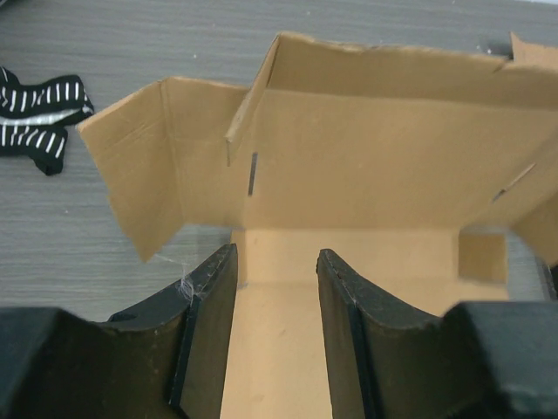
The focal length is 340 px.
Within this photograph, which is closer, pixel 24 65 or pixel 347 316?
pixel 347 316

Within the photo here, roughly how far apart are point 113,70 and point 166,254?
0.228 m

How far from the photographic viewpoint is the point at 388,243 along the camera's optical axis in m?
0.397

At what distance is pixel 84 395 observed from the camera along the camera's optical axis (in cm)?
4.1

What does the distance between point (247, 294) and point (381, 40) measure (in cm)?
39.5

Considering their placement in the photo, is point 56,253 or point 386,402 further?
point 56,253

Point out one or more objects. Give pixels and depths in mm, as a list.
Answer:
- box floor [279, 349]: 352 mm

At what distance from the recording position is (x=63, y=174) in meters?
0.359

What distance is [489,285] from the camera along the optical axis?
1.328 feet

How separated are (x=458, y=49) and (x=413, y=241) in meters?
0.313

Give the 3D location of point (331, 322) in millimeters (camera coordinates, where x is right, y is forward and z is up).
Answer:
(17, 108, -35)

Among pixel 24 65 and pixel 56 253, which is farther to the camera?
pixel 24 65

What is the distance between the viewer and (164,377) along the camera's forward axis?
6.1cm

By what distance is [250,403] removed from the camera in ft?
1.094

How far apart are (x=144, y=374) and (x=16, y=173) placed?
393 millimetres

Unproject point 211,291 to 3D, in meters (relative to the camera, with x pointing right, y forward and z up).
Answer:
(-0.019, 0.096, -0.023)

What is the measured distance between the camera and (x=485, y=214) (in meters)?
0.379

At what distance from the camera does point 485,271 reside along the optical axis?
0.398 metres
